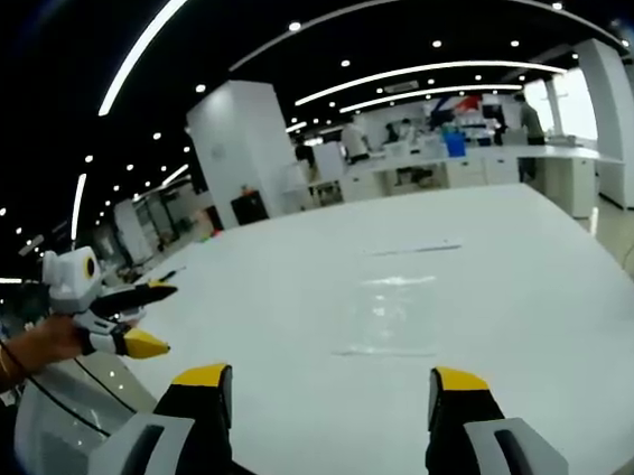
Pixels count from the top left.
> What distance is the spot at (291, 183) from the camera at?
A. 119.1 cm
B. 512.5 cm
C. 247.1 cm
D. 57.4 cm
C
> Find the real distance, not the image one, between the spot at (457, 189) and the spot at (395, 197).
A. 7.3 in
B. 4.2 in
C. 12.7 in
C
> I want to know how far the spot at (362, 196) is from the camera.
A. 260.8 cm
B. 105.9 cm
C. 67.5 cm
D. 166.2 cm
A
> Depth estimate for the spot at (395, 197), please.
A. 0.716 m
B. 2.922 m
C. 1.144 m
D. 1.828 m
C
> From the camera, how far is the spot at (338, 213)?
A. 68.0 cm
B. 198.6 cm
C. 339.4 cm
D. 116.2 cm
D
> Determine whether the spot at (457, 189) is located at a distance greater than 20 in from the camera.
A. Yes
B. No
A
